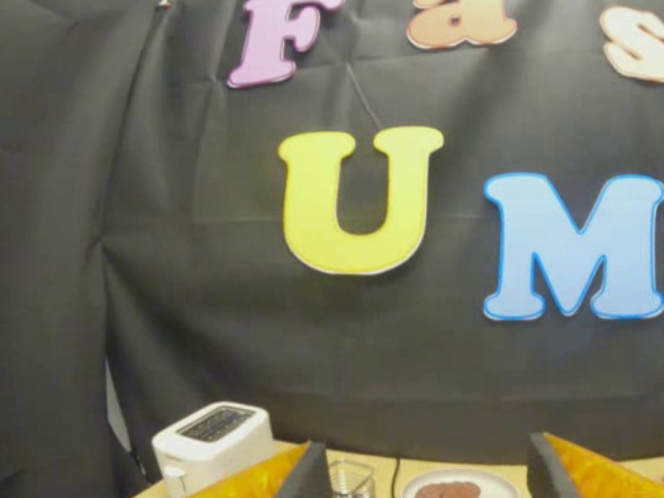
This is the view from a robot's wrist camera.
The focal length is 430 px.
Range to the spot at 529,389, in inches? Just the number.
29.4
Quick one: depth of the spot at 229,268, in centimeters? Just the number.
93.5
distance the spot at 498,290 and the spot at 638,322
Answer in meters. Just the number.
0.302
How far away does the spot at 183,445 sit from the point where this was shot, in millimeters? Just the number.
602
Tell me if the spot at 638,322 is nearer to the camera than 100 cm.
Yes
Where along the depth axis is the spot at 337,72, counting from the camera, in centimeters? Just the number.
90.8
